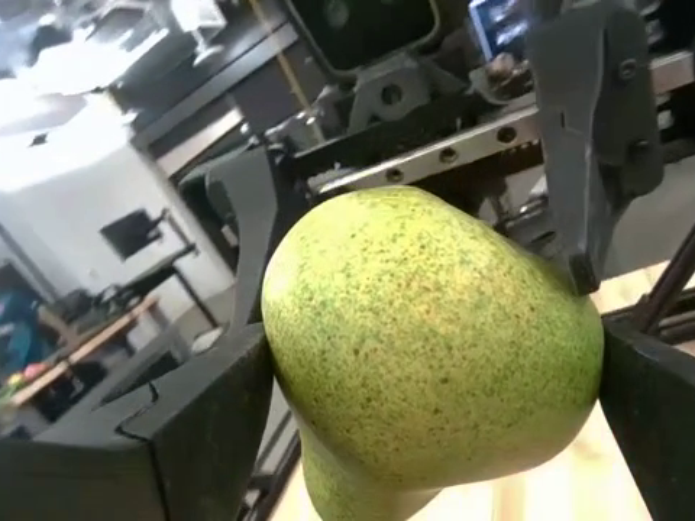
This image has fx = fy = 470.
Could you estimate how far point <96, 262> is from the camera? A rough figure will do.
=> ~4264 mm
Could you estimate how far point <44, 301> is from the camera? A rough figure will do.
=> ~3916 mm
Point <377, 64> and point <397, 259>: which of them is farther from the lens?
=> point <377, 64>
Quick one: depth of point <413, 288>? A rough figure will do.
=> ~85 mm
Estimate how far from the lens point <178, 395> is. A rough figure will do.
=> ~74 mm
Let me know the depth of point <574, 284>. A rough figure will do.
=> ~93 mm
